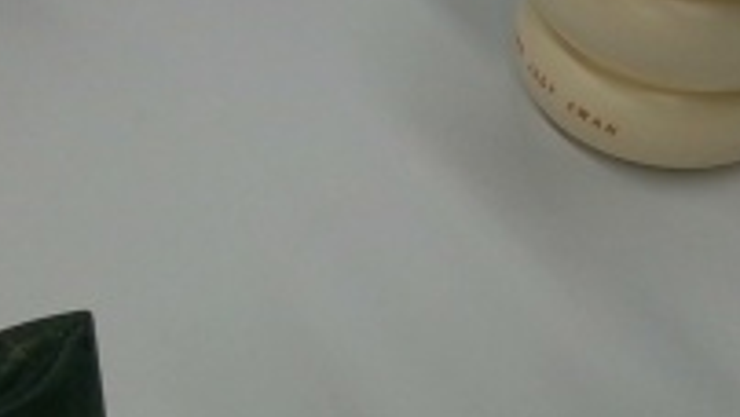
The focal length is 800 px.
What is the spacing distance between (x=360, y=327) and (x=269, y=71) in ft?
0.36

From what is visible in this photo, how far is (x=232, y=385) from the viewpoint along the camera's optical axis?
0.22m

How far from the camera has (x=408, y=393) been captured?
0.21 m

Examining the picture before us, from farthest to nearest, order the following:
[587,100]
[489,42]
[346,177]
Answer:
[489,42] > [346,177] > [587,100]

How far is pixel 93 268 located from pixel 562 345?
140 millimetres

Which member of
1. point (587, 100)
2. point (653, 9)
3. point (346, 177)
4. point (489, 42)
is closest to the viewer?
point (653, 9)

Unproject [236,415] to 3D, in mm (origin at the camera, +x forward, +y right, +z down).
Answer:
(210, -35, 55)

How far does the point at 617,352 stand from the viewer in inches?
8.37

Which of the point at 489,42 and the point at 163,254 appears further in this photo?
the point at 489,42

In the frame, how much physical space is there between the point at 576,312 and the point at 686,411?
0.04 m

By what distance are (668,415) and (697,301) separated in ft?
0.12

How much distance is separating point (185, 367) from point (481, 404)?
8.2 centimetres

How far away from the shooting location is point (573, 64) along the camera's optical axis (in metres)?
0.24

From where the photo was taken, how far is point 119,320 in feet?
0.76

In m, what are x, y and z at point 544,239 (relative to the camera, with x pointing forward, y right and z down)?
(0.238, 0.053, 0.010)

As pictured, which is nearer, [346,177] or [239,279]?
[239,279]

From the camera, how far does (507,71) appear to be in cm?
28.3

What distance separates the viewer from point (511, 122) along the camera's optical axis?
26.8 cm

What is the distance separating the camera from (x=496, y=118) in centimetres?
26.9

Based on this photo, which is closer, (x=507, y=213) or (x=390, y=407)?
(x=390, y=407)

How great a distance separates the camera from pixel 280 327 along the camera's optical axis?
226 mm

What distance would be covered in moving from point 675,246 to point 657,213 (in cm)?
1.3

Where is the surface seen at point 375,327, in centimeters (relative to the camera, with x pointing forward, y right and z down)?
(22.4, 0.2, 3.4)
